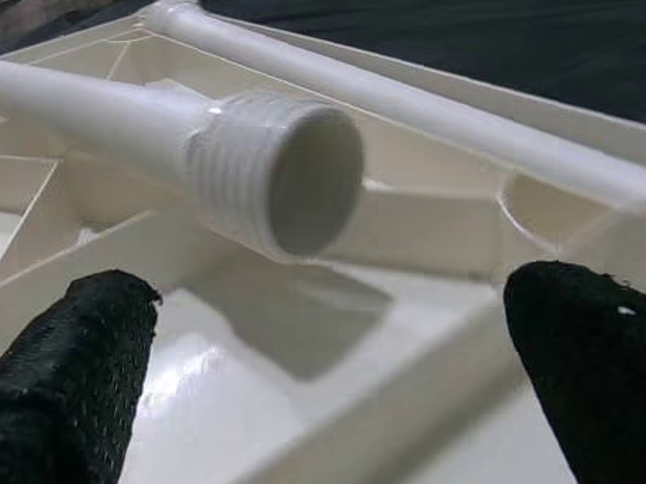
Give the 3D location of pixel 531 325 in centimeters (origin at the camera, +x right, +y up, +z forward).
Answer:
(3.4, -1.4, 9.4)

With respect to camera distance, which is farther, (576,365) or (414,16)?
(414,16)

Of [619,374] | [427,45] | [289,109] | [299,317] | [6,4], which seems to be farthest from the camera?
[6,4]

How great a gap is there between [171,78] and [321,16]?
15.1cm

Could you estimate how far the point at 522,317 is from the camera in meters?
0.097

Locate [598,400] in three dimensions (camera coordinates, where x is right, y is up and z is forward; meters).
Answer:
(0.036, -0.021, 0.076)

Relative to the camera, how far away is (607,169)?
0.592 ft

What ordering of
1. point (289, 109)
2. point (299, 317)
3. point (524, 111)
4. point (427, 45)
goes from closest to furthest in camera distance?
1. point (289, 109)
2. point (299, 317)
3. point (524, 111)
4. point (427, 45)

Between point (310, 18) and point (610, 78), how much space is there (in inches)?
10.08

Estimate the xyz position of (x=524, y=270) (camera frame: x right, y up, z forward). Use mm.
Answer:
(34, -5, 98)

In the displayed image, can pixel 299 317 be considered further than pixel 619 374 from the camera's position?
Yes

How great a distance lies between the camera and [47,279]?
7.05 inches

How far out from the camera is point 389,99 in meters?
0.261

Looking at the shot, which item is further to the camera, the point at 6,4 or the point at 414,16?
the point at 6,4

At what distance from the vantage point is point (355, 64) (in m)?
0.293

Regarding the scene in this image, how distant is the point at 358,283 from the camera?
0.194 metres

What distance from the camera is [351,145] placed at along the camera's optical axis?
16.5 cm

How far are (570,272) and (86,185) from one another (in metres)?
0.200

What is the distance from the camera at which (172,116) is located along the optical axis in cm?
17.3

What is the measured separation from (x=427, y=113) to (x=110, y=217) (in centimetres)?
14.0

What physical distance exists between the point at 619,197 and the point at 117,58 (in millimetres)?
352

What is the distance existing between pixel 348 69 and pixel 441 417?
0.195 meters

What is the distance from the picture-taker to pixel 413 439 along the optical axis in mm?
138
